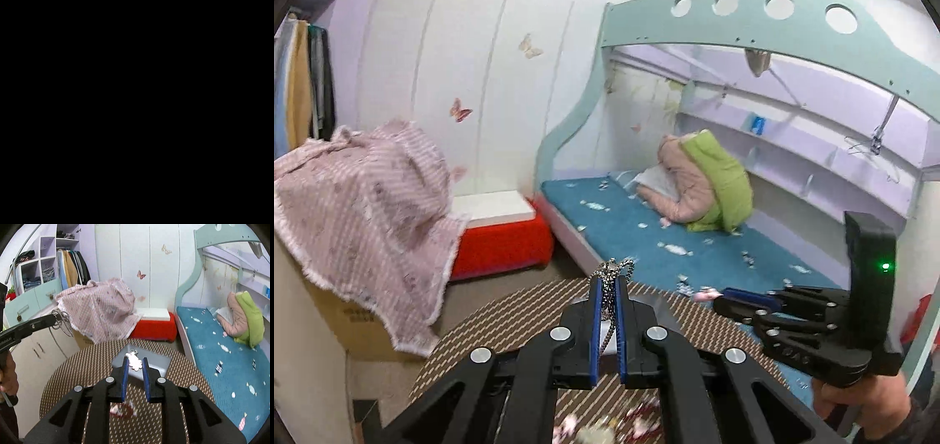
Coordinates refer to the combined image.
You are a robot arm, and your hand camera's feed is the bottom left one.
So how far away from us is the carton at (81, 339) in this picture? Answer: 110.0 centimeters
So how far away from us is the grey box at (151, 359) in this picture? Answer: 27.0 centimeters
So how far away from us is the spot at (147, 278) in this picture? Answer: 126.7 centimeters
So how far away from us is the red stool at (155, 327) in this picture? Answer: 129.7 centimeters
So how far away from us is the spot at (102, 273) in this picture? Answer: 127.9 centimeters
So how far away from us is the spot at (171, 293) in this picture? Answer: 134.0 centimeters
